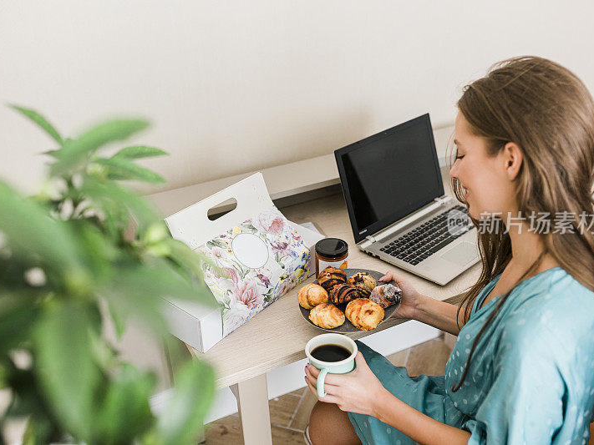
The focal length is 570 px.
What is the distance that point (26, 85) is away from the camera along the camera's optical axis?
1.27m

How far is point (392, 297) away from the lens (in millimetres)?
1141

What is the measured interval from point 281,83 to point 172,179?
39 cm

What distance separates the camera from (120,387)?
0.28m

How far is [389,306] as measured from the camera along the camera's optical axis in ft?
3.76

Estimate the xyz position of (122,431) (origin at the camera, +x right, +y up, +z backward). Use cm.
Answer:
(-9, -10, -28)

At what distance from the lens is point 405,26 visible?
164 cm

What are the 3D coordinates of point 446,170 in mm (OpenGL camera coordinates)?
(469, 162, -1777)

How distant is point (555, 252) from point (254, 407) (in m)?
0.72

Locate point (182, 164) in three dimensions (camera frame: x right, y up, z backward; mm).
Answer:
(-303, 153, -1505)

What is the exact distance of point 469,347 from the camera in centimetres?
100

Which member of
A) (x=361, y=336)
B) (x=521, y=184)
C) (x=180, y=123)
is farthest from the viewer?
(x=180, y=123)

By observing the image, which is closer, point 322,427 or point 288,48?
point 322,427

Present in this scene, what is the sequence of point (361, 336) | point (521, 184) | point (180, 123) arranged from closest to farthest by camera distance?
1. point (521, 184)
2. point (361, 336)
3. point (180, 123)

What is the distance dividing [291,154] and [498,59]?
0.78 m

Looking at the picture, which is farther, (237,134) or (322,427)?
(237,134)

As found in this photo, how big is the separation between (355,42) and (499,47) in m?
0.56

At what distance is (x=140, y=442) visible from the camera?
28cm

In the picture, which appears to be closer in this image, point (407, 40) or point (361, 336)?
point (361, 336)

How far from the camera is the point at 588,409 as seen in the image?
0.94 meters

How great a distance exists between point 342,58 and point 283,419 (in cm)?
115

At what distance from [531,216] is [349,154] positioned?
0.55 metres

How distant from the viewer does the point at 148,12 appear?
51.7 inches
